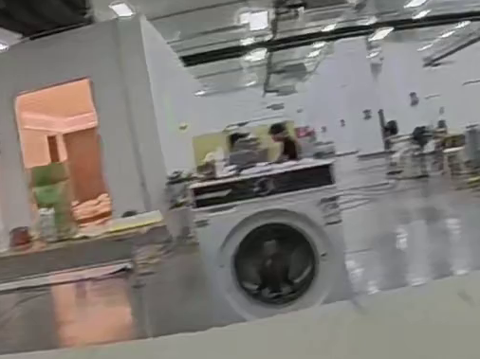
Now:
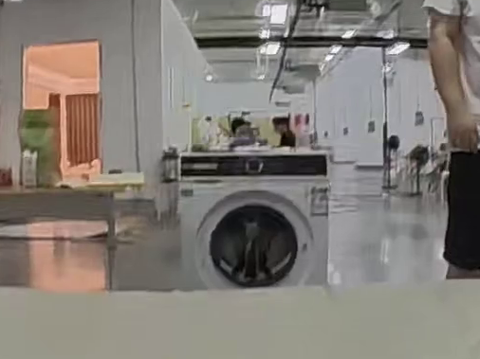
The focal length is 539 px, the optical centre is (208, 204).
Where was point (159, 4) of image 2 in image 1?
[140, 31]
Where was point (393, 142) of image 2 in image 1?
[391, 127]
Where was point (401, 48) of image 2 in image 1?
[384, 33]
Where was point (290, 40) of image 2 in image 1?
[274, 43]
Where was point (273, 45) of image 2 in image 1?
[258, 52]
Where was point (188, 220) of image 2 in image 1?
[207, 248]
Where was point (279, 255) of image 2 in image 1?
[300, 267]
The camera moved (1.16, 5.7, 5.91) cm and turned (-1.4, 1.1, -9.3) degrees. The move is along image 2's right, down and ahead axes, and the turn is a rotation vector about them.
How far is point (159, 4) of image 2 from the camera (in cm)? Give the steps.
Same point in image 1: (140, 31)
Lens distortion: too large to triangulate
Estimated depth ≈ 686.9 cm
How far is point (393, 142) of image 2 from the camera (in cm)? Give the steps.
Same point in image 1: (391, 127)
Lens distortion: too large to triangulate
Estimated depth ≈ 804.9 cm
